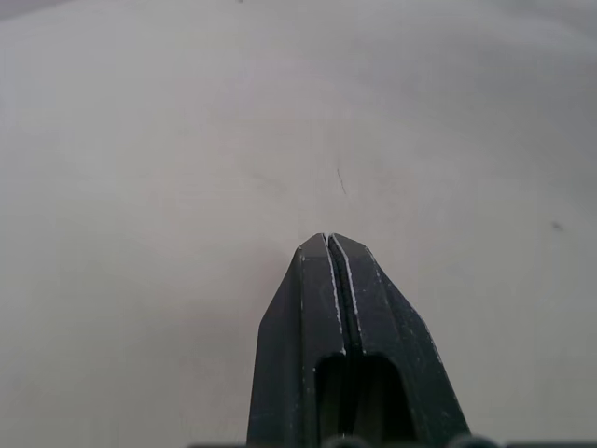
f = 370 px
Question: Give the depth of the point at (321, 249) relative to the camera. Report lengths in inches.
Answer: Roughly 3.1 in from the viewpoint.

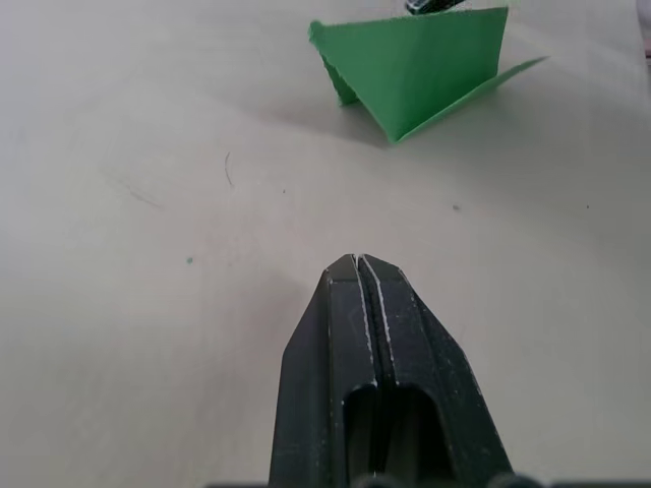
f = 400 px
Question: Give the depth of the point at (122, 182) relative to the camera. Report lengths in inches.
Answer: Roughly 5.8 in from the viewpoint.

